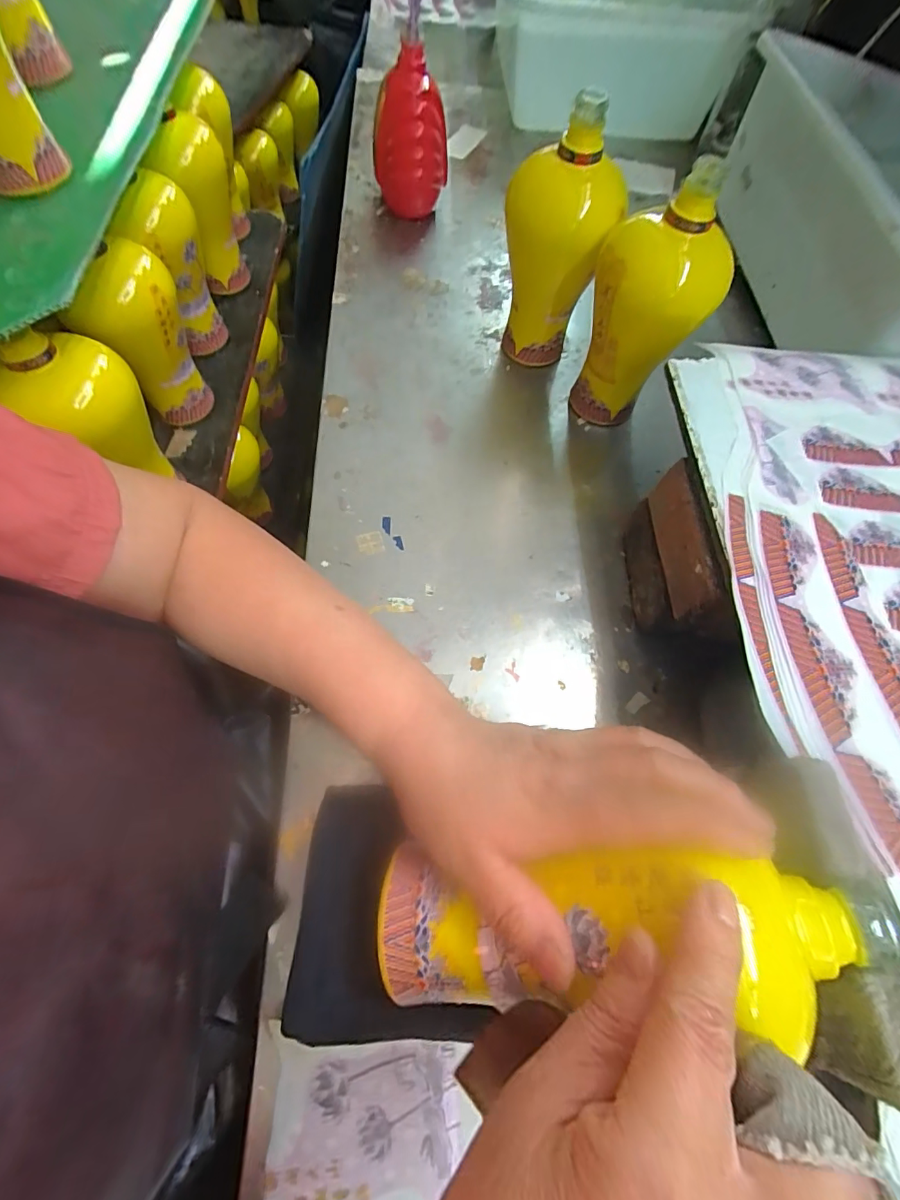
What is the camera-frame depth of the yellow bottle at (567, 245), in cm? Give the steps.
Opposite edges: (606, 109), (504, 332)
Physical size across the view ≈ 23.5 cm
Apparent size = √((606 − 504)² + (332 − 109)²) = 245 px
Focal length ≈ 470 px
Distance = focal length × physical size ÷ apparent size = 470 × 23.5 ÷ 245 = 45.1 cm
